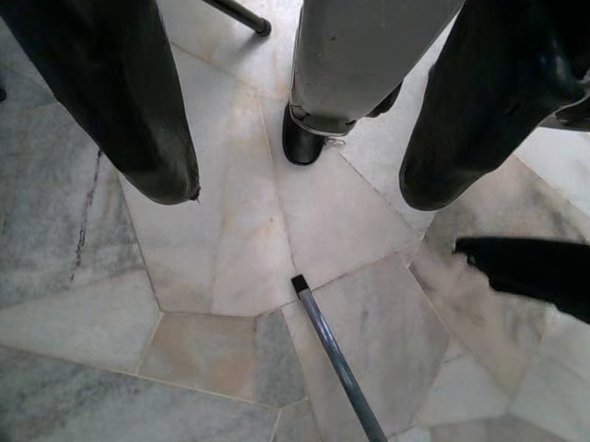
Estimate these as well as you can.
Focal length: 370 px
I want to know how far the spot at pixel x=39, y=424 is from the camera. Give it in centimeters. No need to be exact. 67
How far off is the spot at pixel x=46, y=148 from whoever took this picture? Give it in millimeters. 651
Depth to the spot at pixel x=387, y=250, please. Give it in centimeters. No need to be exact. 65
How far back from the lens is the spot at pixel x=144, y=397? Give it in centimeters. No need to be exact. 66
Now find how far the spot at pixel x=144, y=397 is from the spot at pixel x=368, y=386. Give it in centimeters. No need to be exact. 40
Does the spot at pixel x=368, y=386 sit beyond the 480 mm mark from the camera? Yes
